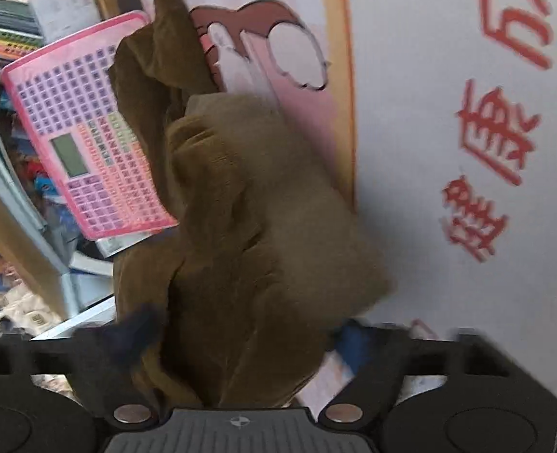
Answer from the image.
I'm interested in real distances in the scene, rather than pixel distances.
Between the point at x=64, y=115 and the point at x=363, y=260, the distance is 16.7 in.
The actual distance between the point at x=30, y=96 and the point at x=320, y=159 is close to 15.7 in.
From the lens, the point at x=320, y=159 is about 7.8 in away.
